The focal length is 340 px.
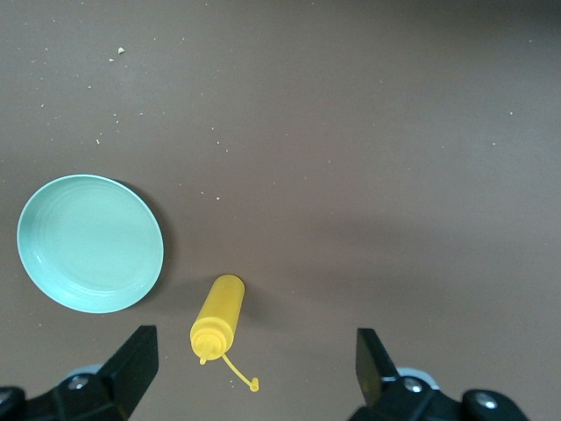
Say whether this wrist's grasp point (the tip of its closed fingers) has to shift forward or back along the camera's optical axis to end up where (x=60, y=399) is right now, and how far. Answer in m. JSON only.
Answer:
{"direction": "back", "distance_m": 0.065}

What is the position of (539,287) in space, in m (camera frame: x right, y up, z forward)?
(0.389, -0.114, 0.509)

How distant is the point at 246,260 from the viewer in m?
0.49

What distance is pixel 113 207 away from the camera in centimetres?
47.0

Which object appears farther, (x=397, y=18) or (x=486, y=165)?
(x=486, y=165)

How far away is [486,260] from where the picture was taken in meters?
0.50

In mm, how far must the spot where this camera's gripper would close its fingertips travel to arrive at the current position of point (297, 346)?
389

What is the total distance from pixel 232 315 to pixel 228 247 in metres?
0.12

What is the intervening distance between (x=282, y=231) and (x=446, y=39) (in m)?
0.34

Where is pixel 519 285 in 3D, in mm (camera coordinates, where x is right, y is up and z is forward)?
(358, -111, 508)

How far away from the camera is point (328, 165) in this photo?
0.47 meters

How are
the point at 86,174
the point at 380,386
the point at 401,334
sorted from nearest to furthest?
the point at 380,386, the point at 86,174, the point at 401,334

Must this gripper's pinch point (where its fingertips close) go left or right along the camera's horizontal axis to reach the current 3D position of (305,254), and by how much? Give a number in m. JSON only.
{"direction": "right", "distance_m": 0.044}

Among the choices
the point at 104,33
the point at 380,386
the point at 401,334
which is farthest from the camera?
the point at 401,334

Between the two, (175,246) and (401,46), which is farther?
(175,246)

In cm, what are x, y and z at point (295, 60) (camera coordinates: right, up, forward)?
(1.7, 19.7, 44.1)

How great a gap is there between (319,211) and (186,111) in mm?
226

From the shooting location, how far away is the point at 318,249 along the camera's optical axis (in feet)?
1.61

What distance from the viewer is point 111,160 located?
46.2 centimetres

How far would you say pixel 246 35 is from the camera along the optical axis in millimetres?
434

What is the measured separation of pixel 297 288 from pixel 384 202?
0.18 metres

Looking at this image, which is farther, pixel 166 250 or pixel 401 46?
pixel 166 250

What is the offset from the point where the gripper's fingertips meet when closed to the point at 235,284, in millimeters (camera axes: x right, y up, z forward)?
(-55, -41, 306)

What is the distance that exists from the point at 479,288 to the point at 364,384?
1.512 feet

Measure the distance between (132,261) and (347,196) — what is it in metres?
0.32

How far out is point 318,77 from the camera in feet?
1.46

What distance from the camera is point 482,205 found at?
48.2cm
